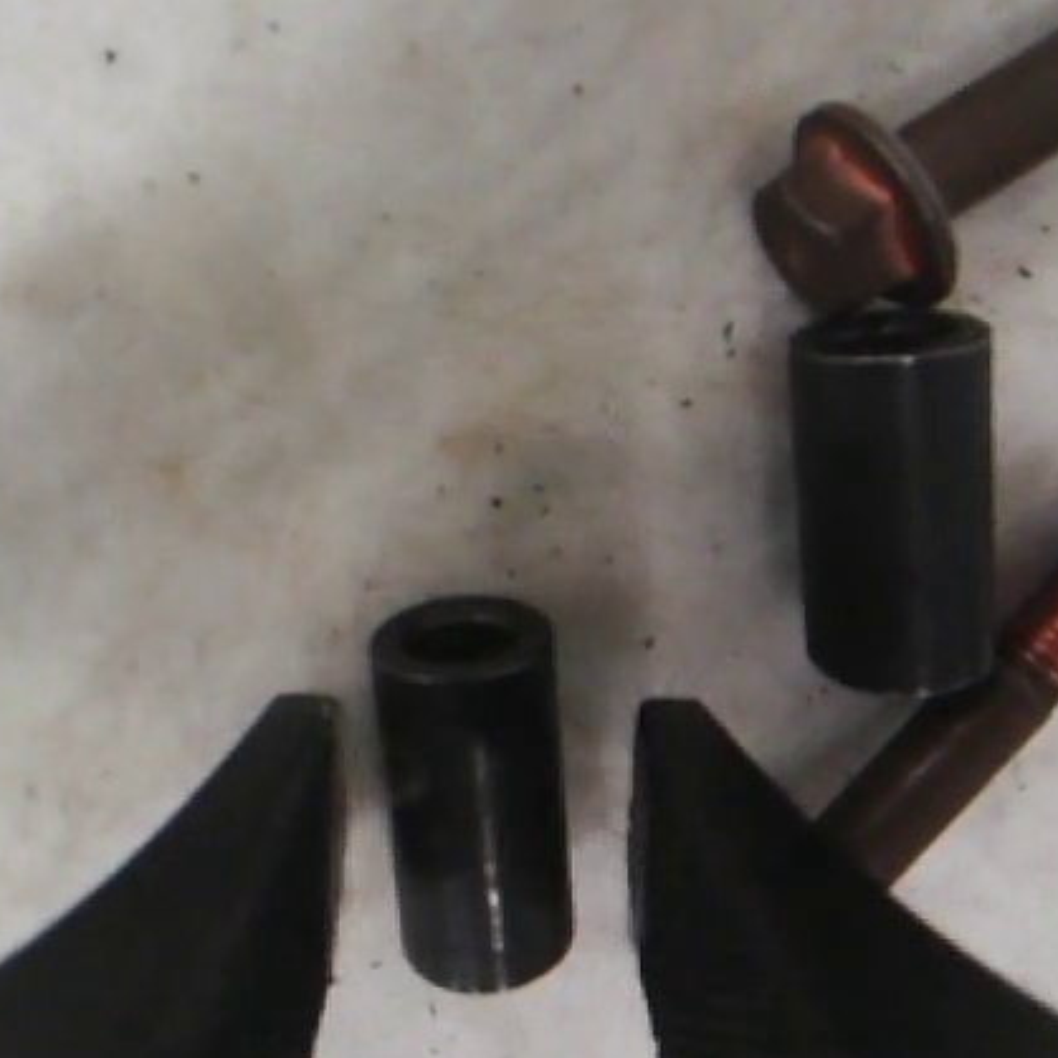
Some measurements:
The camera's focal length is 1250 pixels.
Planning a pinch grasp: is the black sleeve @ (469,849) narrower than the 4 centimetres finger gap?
yes
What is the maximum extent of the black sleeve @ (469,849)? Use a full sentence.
From one end to the other, the black sleeve @ (469,849) is roughly 3.7 centimetres.
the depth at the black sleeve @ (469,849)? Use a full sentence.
The camera sees the black sleeve @ (469,849) at a depth of 11.6 centimetres.
